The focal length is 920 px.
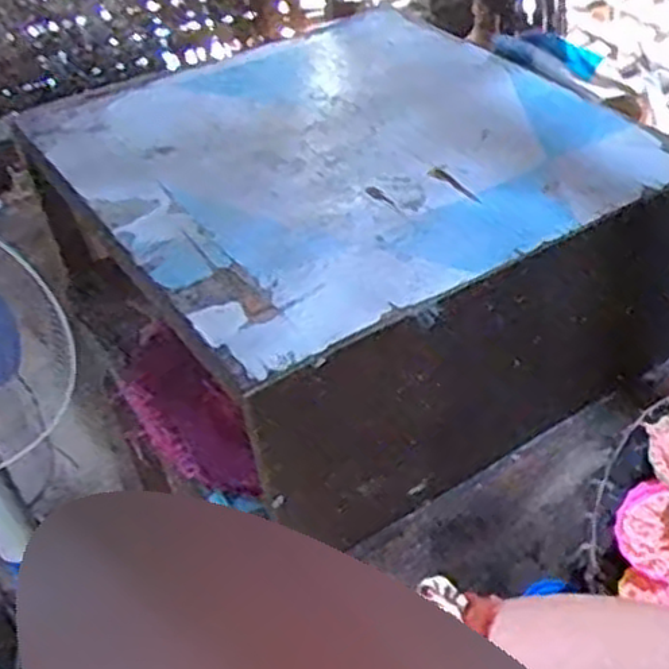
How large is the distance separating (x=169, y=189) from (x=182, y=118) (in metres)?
0.18

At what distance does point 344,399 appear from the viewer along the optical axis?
0.77 meters

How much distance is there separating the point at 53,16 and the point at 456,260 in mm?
804

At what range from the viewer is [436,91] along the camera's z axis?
106.0cm

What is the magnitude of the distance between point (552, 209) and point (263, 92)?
42.8cm

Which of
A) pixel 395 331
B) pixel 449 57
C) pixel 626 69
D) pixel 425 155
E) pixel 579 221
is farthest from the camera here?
pixel 626 69

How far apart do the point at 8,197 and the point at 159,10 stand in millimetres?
348

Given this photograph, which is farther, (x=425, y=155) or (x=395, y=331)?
(x=425, y=155)

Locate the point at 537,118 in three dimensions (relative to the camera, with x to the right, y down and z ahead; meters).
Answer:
(0.222, -0.236, 0.978)

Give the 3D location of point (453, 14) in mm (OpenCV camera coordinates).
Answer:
(204, -543, 1534)

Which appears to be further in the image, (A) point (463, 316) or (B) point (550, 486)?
(B) point (550, 486)

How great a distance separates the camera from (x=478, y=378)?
2.775 feet

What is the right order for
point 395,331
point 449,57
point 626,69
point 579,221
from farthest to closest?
1. point 626,69
2. point 449,57
3. point 579,221
4. point 395,331

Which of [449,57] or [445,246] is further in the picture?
[449,57]

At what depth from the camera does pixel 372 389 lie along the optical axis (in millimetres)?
776

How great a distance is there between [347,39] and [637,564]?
89.9cm

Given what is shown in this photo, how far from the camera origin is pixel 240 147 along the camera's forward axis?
98.3 cm

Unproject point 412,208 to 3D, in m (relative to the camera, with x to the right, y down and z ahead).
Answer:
(0.076, -0.122, 0.880)

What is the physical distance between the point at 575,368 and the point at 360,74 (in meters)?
0.47

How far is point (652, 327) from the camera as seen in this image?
92.5cm

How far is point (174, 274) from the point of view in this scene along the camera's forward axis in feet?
2.74

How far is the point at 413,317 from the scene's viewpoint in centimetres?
74.3

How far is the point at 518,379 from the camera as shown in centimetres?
87.9
